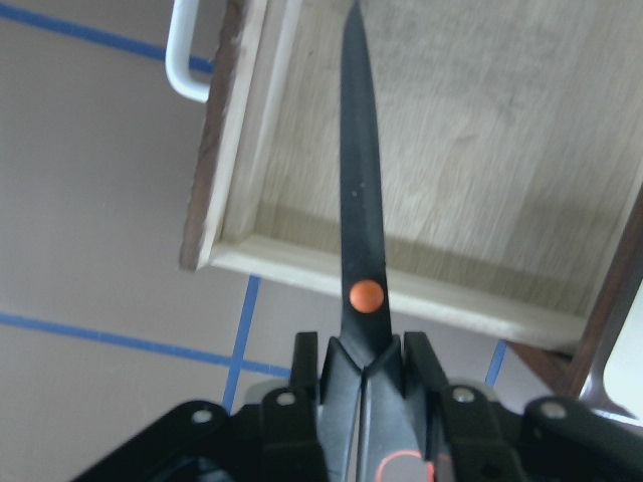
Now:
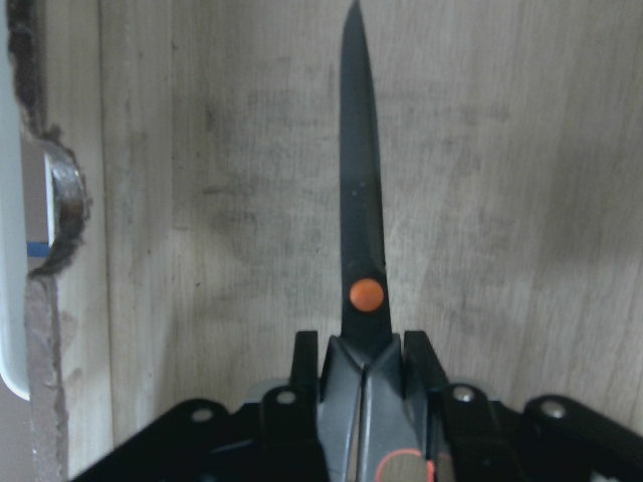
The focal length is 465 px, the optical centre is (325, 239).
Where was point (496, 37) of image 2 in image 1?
out of view
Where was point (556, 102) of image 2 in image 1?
out of view
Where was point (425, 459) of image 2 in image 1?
on the gripper
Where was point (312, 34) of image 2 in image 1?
out of view
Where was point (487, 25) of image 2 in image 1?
out of view
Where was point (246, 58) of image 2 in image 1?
out of view
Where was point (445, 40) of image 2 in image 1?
out of view
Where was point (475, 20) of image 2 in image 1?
out of view
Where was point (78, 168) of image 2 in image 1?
out of view
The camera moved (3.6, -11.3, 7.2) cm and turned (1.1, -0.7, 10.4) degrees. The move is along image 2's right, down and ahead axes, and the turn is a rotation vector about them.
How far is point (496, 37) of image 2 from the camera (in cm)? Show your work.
In image 1: out of view, so can't triangulate
Depth ≈ 18.2 cm
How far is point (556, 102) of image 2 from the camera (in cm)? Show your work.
In image 1: out of view, so can't triangulate
Depth ≈ 18.8 cm
